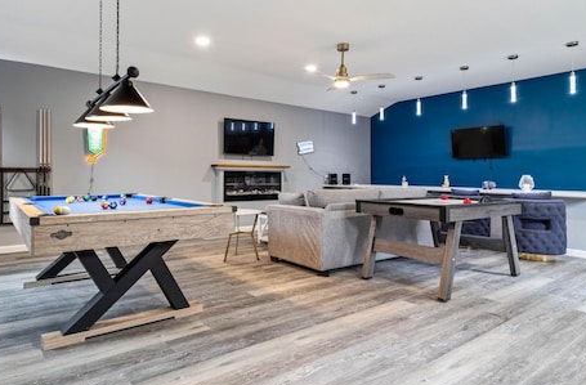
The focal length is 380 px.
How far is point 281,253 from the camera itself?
15.3ft

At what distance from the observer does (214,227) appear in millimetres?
2882

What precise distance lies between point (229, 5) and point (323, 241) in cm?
262

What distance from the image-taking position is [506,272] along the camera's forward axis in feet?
14.7

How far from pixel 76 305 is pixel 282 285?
182 centimetres

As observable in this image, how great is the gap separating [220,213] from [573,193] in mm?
4779

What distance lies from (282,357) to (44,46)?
4.92m

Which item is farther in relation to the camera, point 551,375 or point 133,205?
point 133,205

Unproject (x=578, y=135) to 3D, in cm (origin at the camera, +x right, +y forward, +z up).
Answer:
(455, 636, 92)

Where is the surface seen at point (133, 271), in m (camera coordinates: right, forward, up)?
(-1.20, 2.83, -0.58)

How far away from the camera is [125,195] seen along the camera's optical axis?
4462 mm

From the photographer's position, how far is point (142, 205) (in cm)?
350

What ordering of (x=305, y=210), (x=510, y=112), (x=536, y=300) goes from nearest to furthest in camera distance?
(x=536, y=300) < (x=305, y=210) < (x=510, y=112)

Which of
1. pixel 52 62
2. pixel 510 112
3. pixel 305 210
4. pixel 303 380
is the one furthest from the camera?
pixel 510 112

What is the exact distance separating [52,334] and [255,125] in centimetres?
551

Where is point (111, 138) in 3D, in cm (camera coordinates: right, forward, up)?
(-282, 579, 84)

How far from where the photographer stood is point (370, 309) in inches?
125

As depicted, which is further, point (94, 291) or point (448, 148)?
point (448, 148)

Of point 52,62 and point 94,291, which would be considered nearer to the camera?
point 94,291

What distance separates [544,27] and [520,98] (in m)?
2.73

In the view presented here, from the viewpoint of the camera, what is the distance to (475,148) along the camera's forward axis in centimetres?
759

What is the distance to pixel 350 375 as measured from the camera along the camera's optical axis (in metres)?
2.16

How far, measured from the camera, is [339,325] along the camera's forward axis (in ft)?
9.36
